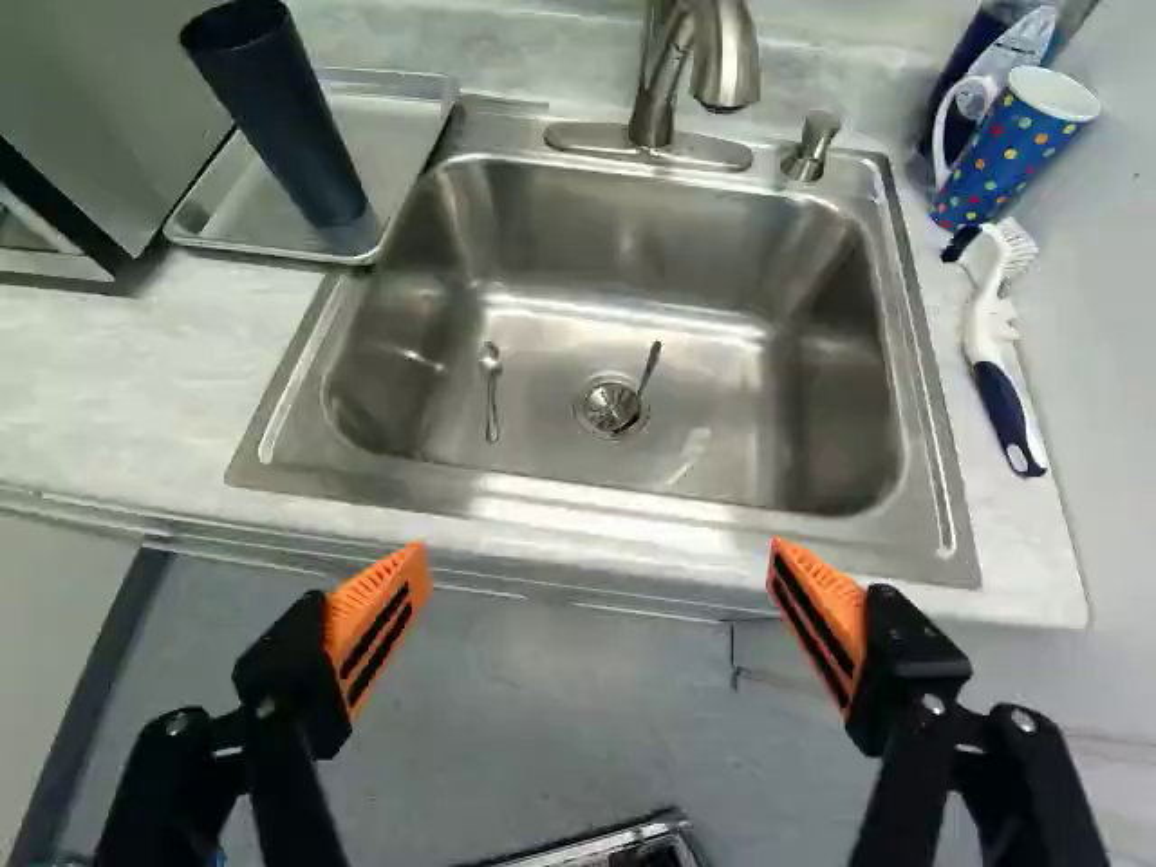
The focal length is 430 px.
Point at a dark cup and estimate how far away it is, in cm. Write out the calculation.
Position in the image: (315, 167)
Edge pixels: (256, 149), (326, 102)
Span in the image = sqrt((326 - 256)**2 + (149 - 102)**2) = 84 px
Real span ~ 7.0 cm
Depth = focal length * real span / span in the image = 430 * 7.0 / 84 = 35.8 cm
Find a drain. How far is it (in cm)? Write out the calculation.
Position in the image: (611, 410)
Edge pixels: (582, 428), (636, 391)
Span in the image = sqrt((636 - 582)**2 + (428 - 391)**2) = 65 px
Real span ~ 9.2 cm
Depth = focal length * real span / span in the image = 430 * 9.2 / 65 = 60.9 cm
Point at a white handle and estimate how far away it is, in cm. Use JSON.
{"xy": [985, 82], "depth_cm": 38.6}
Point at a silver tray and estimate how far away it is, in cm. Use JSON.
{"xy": [391, 116], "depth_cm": 50.5}
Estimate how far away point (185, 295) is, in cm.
40.6
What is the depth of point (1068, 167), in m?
0.379
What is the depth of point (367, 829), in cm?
84.0
